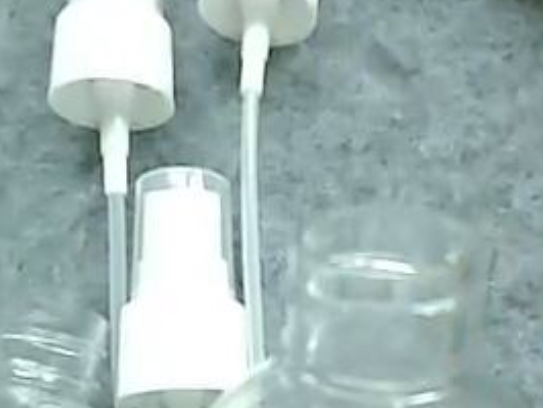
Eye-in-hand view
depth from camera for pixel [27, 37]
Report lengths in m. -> 0.199 m
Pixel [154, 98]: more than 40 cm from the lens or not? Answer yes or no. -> no
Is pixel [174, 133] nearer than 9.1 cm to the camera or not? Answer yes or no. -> no
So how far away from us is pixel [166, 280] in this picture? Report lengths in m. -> 0.161 m
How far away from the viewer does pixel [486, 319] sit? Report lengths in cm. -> 16.9 cm
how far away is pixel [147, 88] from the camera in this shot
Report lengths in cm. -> 17.4 cm
